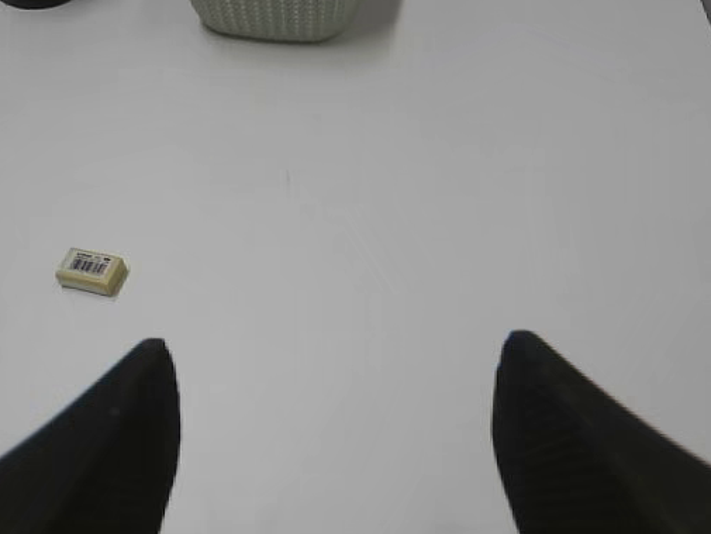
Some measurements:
pixel x=576, y=431 z distance from camera = 8.9 centimeters
depth of pixel x=57, y=376 = 36.1 centimeters
pixel x=244, y=303 distance from viewpoint = 39.0 centimeters
3D dist pixel x=625, y=23 to pixel x=576, y=431 = 54.2 centimeters
distance from camera to pixel x=625, y=23 = 55.0 centimeters
Euclidean pixel x=57, y=376–pixel x=624, y=336 = 30.4 centimeters
pixel x=337, y=250 depth from viewpoint = 41.4 centimeters
pixel x=127, y=261 depth value = 40.6 centimeters
